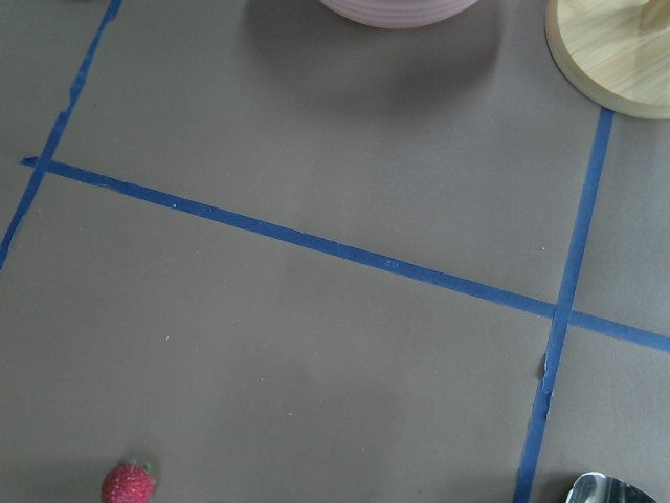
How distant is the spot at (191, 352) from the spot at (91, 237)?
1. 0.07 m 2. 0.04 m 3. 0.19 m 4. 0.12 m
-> 4.
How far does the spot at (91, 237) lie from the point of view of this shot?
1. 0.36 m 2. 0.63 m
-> 1.
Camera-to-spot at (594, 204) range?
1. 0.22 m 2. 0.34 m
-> 2.
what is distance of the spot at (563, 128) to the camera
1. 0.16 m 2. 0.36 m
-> 2.
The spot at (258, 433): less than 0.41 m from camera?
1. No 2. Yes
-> 2.
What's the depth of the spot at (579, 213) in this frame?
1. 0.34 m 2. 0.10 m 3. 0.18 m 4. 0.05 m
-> 1.
